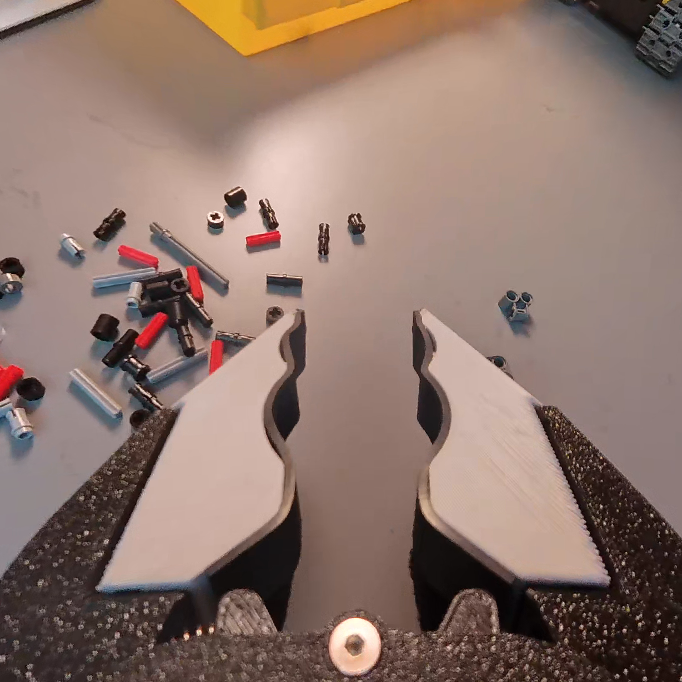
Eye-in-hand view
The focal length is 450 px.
### distance camera pixel 661,318
In metres, please. A rough figure will do.
0.24 m.

### Given pixel 223,170 and pixel 373,330, return the one closer to the camera.
Pixel 373,330.

### what is distance of pixel 521,317 to the camera
In metres, please. A rough figure will do.
0.22 m.

